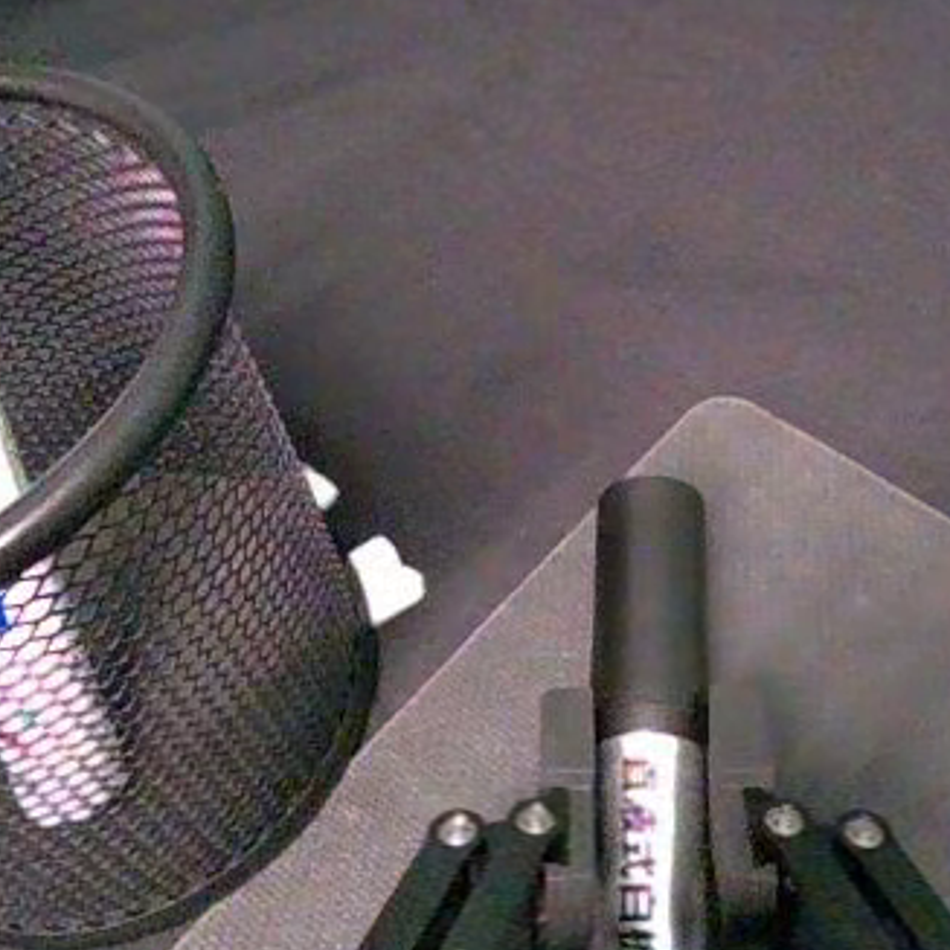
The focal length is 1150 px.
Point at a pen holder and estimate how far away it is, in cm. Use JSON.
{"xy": [187, 652], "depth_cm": 13.8}
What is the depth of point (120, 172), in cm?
14.8
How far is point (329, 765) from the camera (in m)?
0.182
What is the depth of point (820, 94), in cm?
29.9
